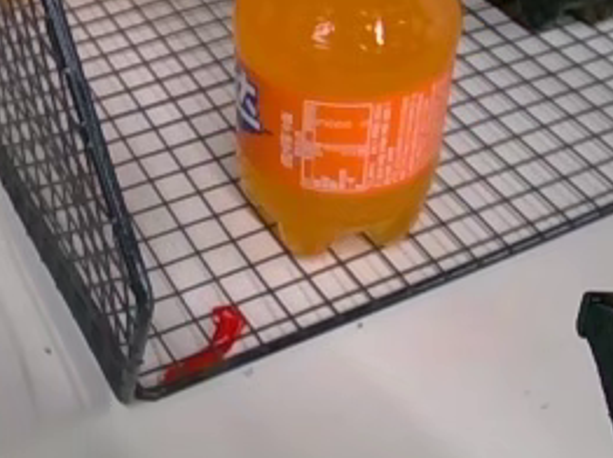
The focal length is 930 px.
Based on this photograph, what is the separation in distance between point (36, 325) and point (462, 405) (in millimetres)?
126

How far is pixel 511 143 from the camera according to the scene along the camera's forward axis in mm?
348

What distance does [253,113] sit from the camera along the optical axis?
27.1 centimetres

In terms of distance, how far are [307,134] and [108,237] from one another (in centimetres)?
7.7

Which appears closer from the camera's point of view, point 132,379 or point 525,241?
point 132,379

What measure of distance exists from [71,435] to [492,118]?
0.653 feet

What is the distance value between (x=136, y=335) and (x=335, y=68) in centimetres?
8.8

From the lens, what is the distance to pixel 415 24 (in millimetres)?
249

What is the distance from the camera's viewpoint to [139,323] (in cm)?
22.2

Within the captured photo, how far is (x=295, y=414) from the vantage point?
0.259 m

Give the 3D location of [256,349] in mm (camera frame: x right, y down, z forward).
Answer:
(-15, 35, 271)

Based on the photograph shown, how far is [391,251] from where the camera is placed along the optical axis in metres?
0.306

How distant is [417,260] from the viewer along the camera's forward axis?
0.304m

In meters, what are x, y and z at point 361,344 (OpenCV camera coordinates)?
(0.016, 0.034, 0.278)

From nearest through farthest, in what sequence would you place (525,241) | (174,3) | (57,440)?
(57,440) → (525,241) → (174,3)

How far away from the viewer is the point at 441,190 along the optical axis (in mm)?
328

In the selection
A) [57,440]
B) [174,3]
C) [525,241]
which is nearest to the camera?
[57,440]

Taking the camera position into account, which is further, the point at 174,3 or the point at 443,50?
the point at 174,3

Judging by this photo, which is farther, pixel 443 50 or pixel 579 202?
pixel 579 202

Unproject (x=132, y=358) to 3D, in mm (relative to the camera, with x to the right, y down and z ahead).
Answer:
(-46, 34, 238)

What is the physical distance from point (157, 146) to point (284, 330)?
0.095 metres

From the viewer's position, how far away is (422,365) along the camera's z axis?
10.81 inches

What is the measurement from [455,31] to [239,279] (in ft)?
0.322
